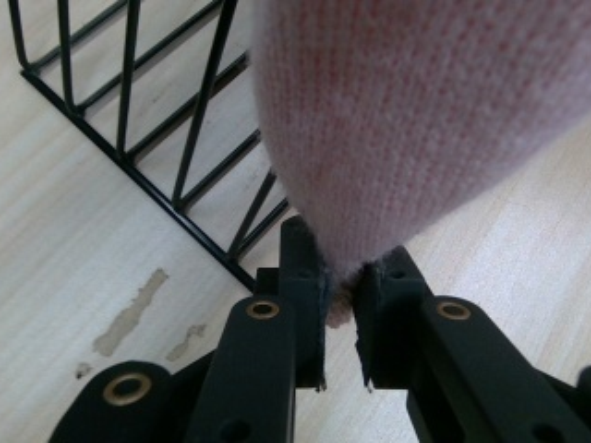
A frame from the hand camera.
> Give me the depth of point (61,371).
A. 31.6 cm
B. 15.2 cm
B
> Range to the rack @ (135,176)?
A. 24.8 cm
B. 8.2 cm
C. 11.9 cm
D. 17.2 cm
D
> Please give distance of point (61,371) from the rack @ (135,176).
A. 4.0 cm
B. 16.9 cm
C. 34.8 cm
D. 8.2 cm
D
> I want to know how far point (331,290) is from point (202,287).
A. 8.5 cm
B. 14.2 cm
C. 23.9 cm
A
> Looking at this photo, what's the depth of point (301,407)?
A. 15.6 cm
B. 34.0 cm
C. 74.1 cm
A
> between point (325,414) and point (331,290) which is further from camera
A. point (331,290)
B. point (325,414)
B
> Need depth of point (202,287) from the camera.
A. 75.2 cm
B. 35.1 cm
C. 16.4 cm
C
